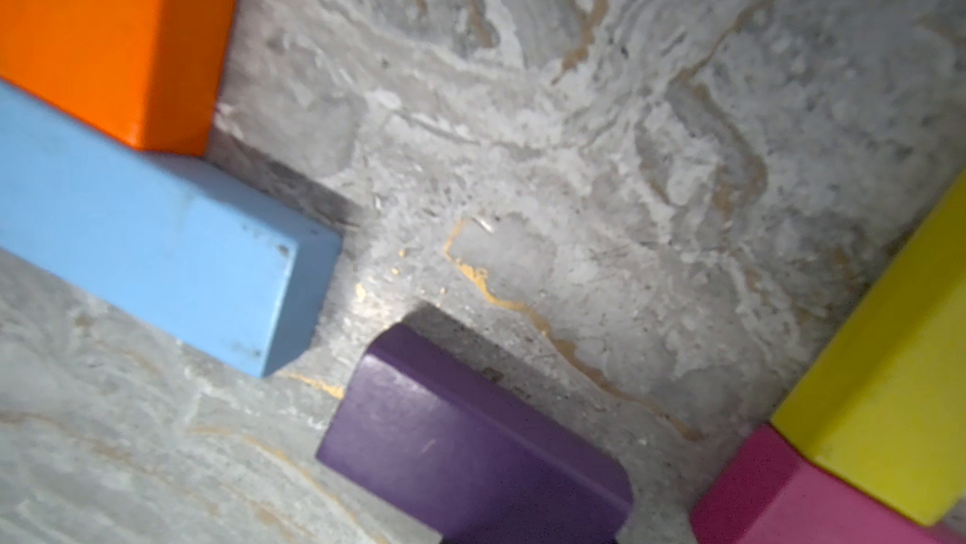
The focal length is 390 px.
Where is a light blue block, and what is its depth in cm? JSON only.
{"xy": [147, 228], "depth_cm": 6.9}
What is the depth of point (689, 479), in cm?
9.0
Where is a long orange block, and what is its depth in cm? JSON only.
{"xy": [120, 56], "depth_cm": 6.2}
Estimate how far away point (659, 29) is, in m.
0.067
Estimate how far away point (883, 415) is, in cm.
6.7
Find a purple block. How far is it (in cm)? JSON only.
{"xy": [433, 438], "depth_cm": 7.5}
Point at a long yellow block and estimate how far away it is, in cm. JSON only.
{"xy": [963, 345], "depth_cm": 6.3}
